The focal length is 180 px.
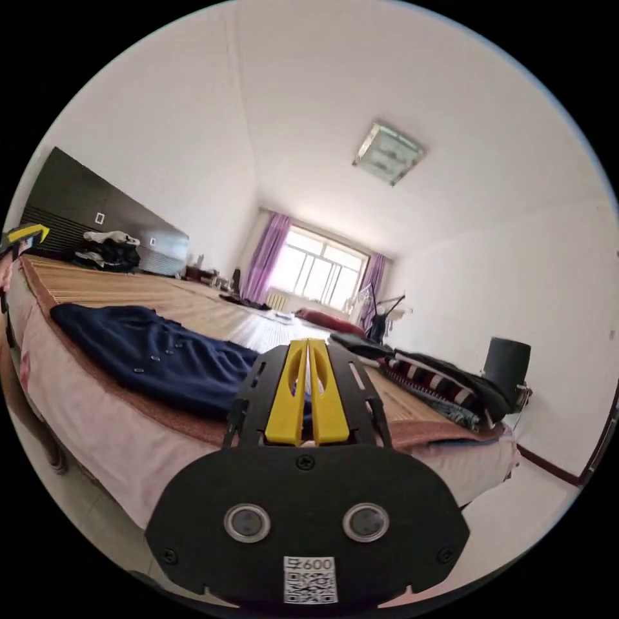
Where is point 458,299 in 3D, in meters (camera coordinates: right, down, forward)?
(2.743, -0.220, 2.665)

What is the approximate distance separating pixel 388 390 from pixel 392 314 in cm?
326.8

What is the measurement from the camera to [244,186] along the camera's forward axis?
323.2cm

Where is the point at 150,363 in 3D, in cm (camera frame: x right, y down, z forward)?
(-29.6, 9.6, 24.8)

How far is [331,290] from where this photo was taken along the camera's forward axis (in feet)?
17.525

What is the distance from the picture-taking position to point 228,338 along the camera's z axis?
0.641 meters

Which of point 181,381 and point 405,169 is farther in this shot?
point 405,169

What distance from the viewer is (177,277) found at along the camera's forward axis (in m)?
2.196

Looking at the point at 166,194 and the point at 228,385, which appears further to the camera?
the point at 166,194

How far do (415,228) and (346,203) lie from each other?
1.678 metres

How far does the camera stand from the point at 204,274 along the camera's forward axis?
8.359 feet

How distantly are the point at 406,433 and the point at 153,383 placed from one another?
442 mm

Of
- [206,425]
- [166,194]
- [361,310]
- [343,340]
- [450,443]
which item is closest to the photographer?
[206,425]

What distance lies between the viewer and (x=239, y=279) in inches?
183.71

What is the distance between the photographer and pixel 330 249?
17.403 ft

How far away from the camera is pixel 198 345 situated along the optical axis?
41.1 centimetres

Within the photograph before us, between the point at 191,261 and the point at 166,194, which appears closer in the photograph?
the point at 166,194

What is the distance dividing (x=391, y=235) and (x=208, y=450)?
16.674 ft

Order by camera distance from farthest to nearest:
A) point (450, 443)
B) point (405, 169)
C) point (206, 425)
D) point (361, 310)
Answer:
point (361, 310) > point (405, 169) > point (450, 443) > point (206, 425)

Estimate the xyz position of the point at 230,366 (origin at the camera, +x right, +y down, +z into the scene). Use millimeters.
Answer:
(-186, 131, 386)

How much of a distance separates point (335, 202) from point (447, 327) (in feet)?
11.577

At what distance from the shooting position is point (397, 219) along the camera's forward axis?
3.544 metres

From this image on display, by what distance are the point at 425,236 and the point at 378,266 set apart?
1794 millimetres
